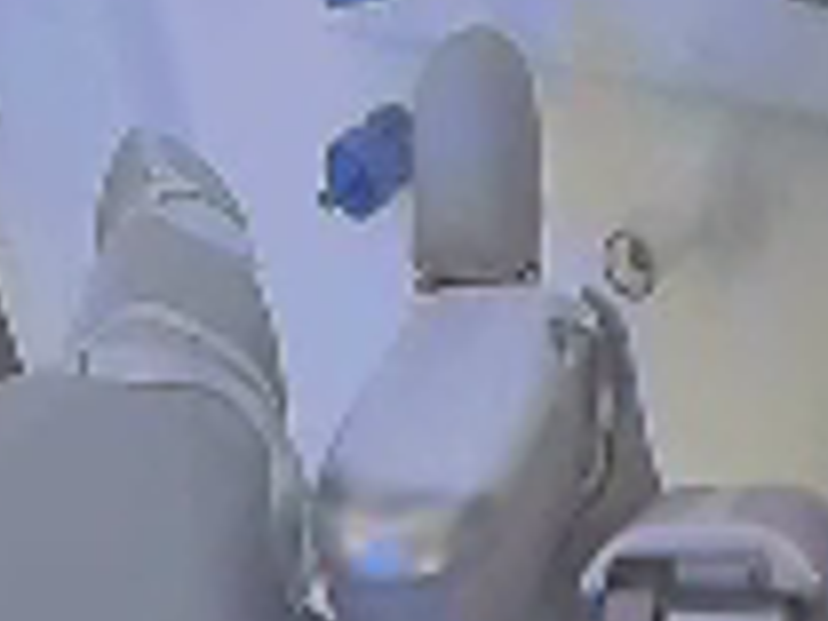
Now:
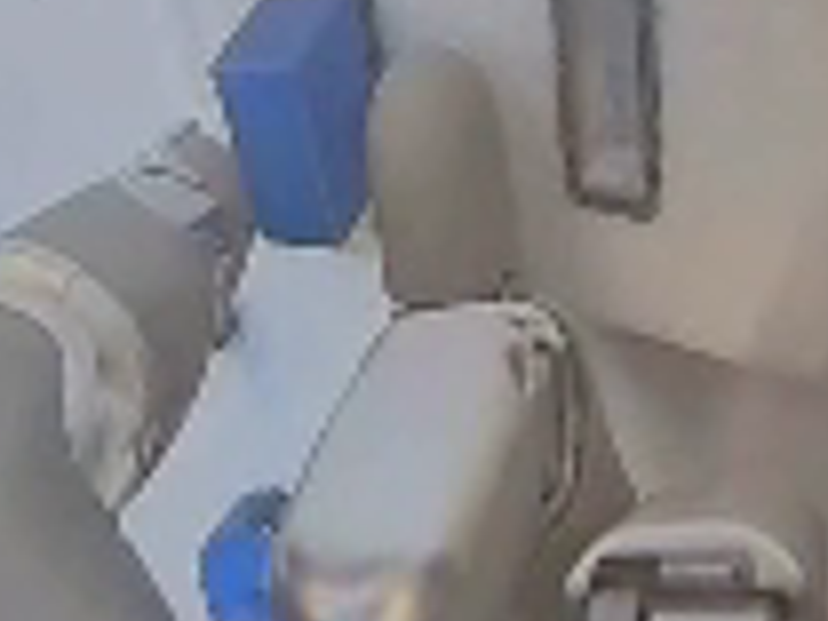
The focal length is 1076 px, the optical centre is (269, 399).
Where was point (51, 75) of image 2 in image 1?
out of view
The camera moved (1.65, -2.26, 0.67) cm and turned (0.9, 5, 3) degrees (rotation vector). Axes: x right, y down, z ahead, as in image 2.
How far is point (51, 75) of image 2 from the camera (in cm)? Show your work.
Same point in image 1: out of view, so can't triangulate
Depth by eye ≈ 18.7 cm
